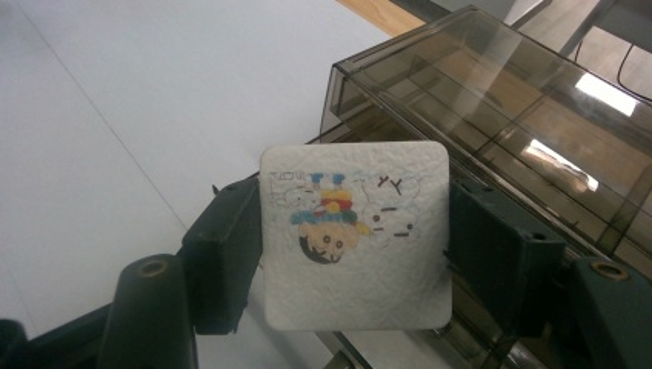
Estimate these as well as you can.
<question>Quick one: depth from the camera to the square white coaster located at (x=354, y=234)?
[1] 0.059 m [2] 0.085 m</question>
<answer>[2] 0.085 m</answer>
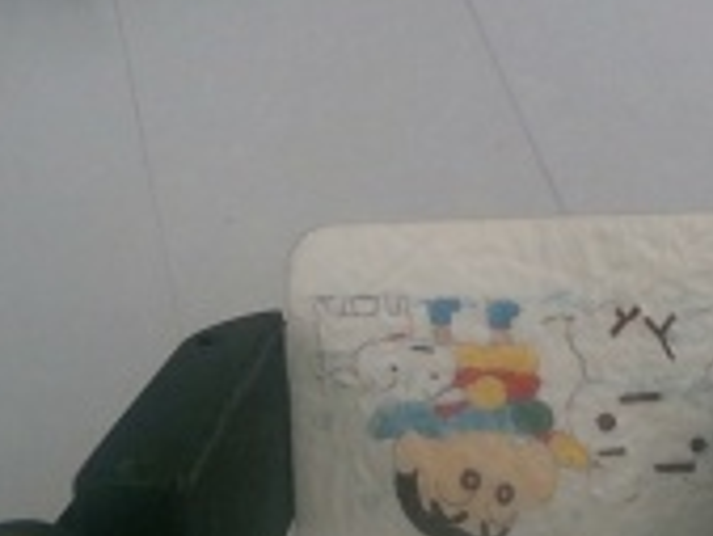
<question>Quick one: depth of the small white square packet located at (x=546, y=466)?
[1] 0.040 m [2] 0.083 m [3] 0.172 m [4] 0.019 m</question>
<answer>[2] 0.083 m</answer>
